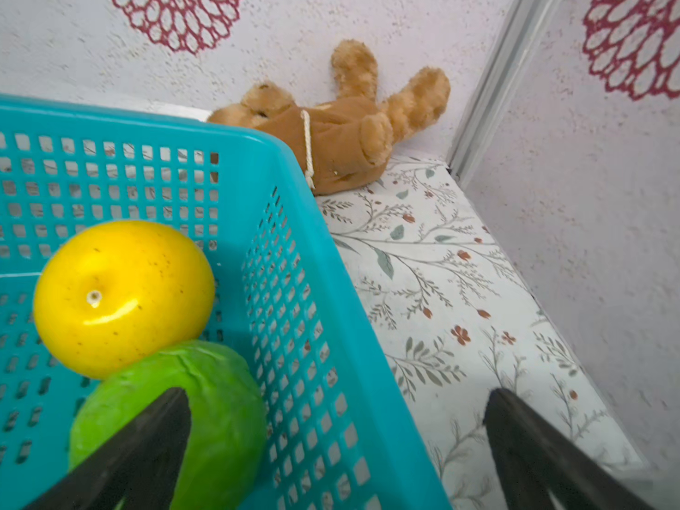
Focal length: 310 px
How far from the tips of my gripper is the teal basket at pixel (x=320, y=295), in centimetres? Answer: 5.6 cm
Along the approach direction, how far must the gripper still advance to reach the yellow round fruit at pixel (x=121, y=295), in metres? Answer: 0.075 m
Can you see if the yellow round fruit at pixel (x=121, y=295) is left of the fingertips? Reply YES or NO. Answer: YES
